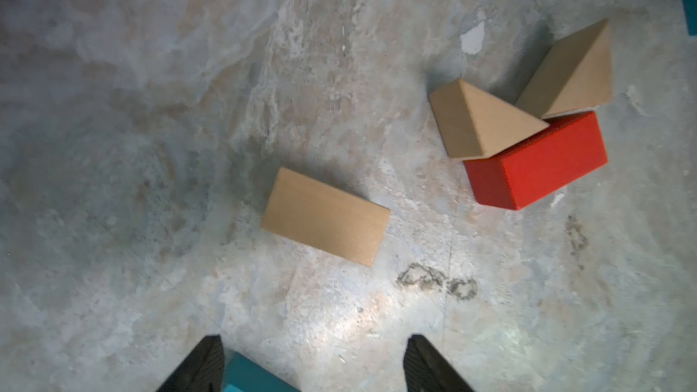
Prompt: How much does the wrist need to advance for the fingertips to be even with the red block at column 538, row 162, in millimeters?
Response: 73 mm

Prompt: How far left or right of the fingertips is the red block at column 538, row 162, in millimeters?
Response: 121 mm to the right

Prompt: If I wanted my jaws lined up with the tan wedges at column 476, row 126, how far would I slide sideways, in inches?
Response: 3.3 in to the right

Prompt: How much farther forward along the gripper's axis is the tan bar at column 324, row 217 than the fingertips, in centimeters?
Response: 4.9 cm

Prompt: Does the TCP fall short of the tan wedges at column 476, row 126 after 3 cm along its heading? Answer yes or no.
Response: Yes

